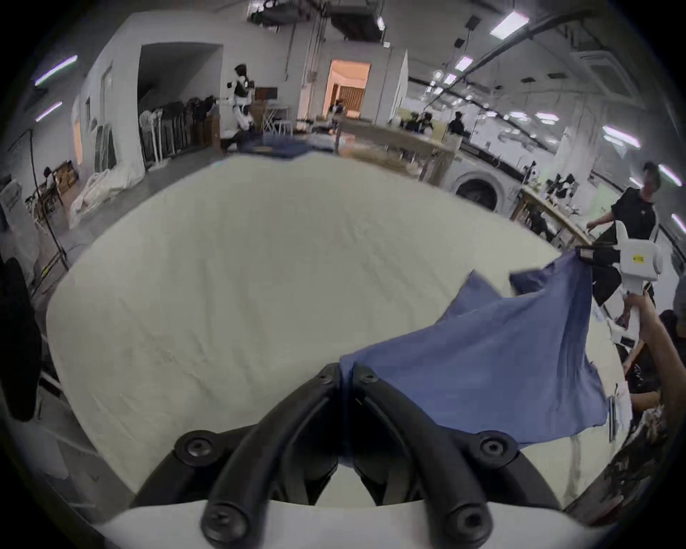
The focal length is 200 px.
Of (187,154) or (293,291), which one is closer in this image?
(293,291)

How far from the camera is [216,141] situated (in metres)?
3.173

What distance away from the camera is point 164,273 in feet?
0.791

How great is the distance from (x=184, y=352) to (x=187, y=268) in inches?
5.51

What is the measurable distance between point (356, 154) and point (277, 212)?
1495 mm

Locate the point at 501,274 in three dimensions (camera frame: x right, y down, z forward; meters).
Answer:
(0.401, -0.002, 0.415)

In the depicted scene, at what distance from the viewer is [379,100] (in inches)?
166.32

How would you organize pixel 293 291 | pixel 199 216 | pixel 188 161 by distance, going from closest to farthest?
1. pixel 293 291
2. pixel 199 216
3. pixel 188 161

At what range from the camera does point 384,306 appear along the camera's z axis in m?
0.283

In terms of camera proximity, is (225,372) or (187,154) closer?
(225,372)

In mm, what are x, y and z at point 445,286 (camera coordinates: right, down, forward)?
(184, 20, 336)

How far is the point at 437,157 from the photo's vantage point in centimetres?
131.2

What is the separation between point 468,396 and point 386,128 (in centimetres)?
150.4

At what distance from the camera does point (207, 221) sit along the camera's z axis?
342mm

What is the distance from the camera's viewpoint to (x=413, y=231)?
1.481 feet

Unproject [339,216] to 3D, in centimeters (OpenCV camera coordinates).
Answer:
(-0.7, -12.7, 42.9)

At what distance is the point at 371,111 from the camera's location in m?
4.497

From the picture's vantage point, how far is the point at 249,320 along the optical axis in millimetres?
228

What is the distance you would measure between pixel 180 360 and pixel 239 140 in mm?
3549

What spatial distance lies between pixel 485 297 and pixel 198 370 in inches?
18.00

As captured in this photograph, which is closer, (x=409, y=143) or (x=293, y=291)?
(x=293, y=291)

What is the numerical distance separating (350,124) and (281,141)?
0.724 meters

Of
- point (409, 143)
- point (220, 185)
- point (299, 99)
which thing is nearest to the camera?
point (220, 185)
